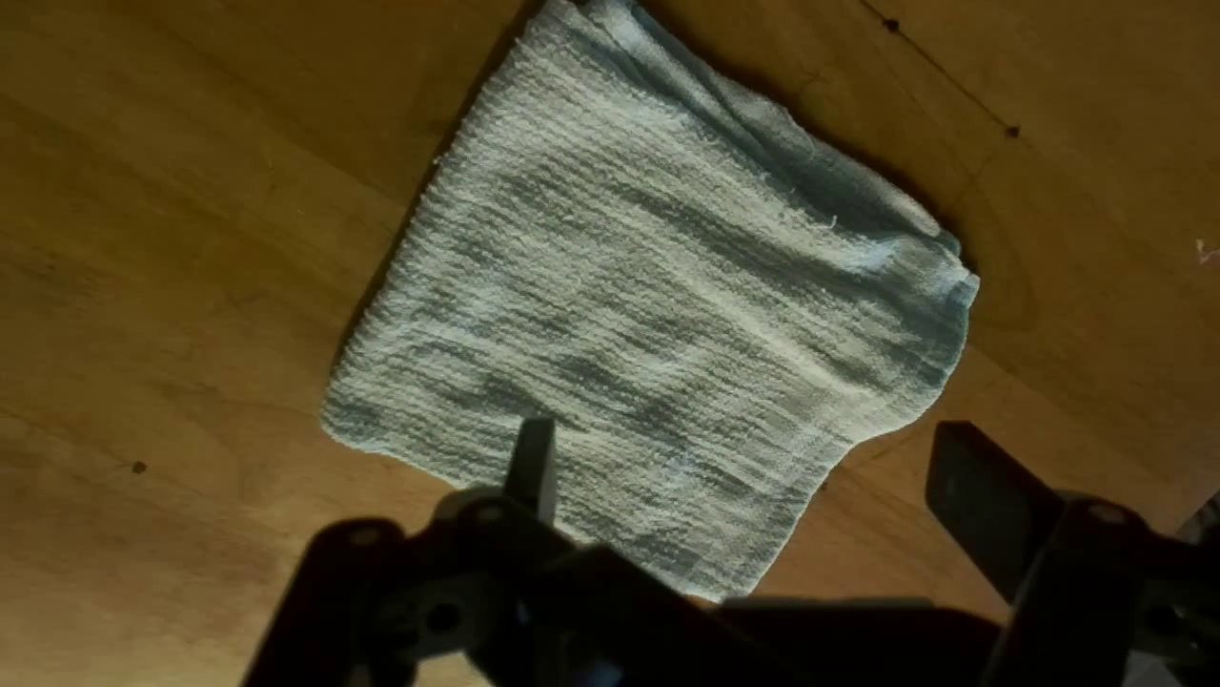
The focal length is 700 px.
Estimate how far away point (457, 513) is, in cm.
11.5
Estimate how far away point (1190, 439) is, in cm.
35.0
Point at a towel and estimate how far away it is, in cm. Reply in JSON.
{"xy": [671, 284], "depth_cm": 27.5}
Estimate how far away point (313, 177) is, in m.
0.253
